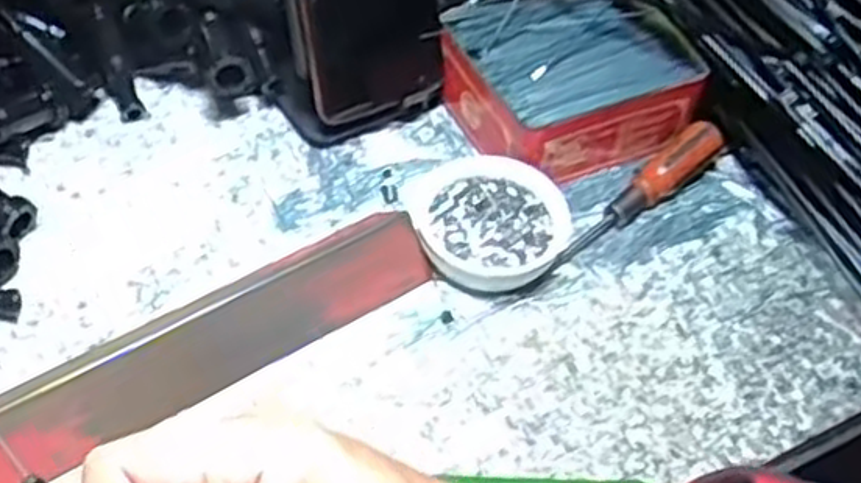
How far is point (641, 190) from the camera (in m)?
0.515
